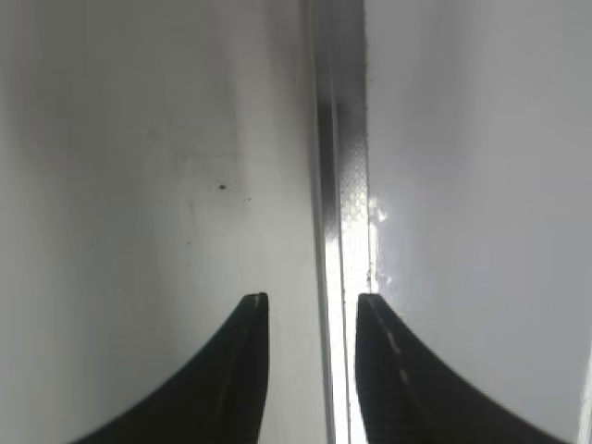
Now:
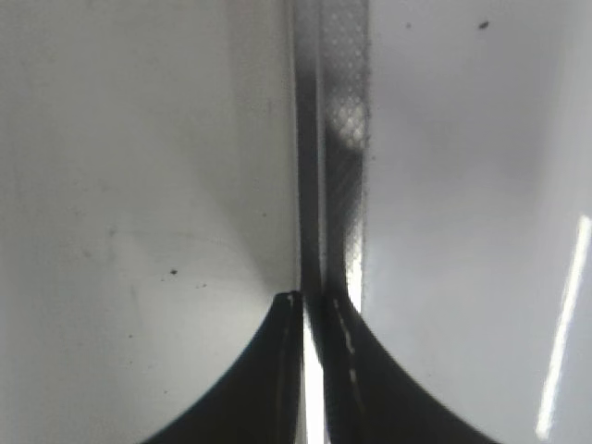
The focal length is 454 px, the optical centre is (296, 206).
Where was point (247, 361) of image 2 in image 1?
on the gripper
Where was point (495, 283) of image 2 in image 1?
[469, 191]
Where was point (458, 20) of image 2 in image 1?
out of view
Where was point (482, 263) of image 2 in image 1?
[458, 173]
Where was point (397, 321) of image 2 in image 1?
[392, 223]
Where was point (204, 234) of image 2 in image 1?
[241, 151]
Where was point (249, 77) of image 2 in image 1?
[274, 26]
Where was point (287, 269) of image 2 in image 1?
[304, 180]
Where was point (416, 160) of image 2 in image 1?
[401, 88]
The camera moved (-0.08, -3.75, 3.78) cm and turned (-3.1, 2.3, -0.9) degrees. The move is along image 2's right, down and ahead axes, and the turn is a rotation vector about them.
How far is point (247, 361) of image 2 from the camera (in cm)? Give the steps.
Same point in image 1: it moves with the camera, so can't triangulate
Estimated depth ≈ 8.4 cm
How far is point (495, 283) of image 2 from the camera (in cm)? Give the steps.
Same point in image 1: (469, 191)
Lens distortion: small
Corrected for the turn = (469, 191) rotated by (3.1, -2.3, 0.9) degrees = (449, 169)
Parallax in y = 169 - 283 = -114 px
Pixels from centre = 169 - 206 = -37 px
Depth = (focal length × move down - pixels from centre × move ahead) / parallax = (454 × (-3.75) - (-37) × 3.78) / (-114) = (-1702.5 - (-139.86)) / (-114) = -1562.64 / (-114) = 13.7 cm
